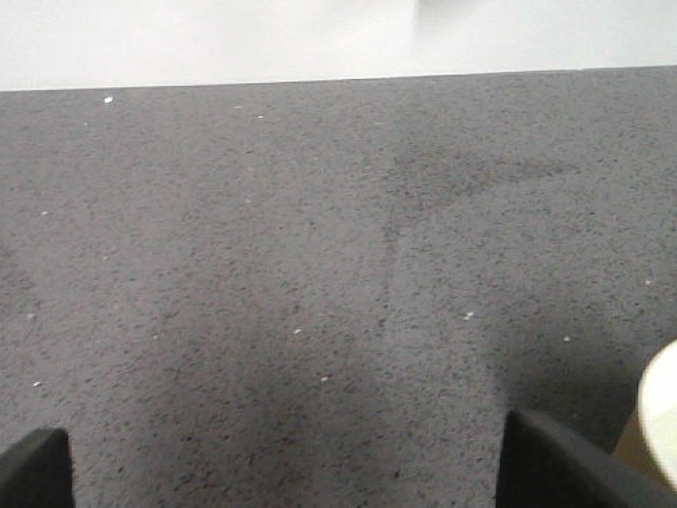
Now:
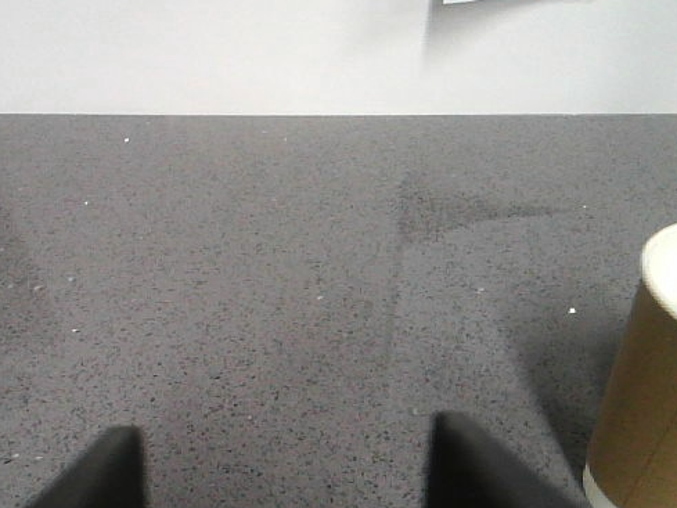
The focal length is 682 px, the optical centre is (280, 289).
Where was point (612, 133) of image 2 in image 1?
[620, 95]
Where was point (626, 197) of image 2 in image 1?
[630, 182]
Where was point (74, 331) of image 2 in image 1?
[34, 383]
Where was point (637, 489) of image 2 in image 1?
out of view
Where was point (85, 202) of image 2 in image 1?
[42, 211]
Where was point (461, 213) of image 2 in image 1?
[451, 211]
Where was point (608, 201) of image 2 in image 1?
[611, 188]
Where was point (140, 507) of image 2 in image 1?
on the gripper
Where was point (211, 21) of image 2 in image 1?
out of view
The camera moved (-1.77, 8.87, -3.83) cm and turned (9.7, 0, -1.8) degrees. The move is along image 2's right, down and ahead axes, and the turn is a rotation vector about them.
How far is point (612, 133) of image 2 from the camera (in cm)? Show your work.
In image 1: (620, 95)
Lens distortion: small
With the camera's turn undone = (620, 95) rotated by (-9.7, 0, 1.8) degrees = (613, 225)
Disparity in y = 225 − 133 = 92 px
Pixels from centre = 225 − 289 = -64 px
Depth = (focal length × move down − pixels from centre × move ahead) ÷ disparity = (682 × 8.87 − (-64) × (-3.83)) ÷ 92 = (6049.34 − 245.12) ÷ 92 = 5804.22 ÷ 92 = 63.1 cm
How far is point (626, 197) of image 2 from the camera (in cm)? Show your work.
In image 1: (630, 182)
Lens distortion: small
With the camera's turn undone = (630, 182) rotated by (-9.7, 0, 1.8) degrees = (628, 309)
Disparity in y = 309 − 197 = 112 px
Pixels from centre = 309 − 289 = 20 px
Depth = (focal length × move down − pixels from centre × move ahead) ÷ disparity = (682 × 8.87 − 20 × (-3.83)) ÷ 112 = (6049.34 − (-76.6)) ÷ 112 = 6125.94 ÷ 112 = 54.7 cm
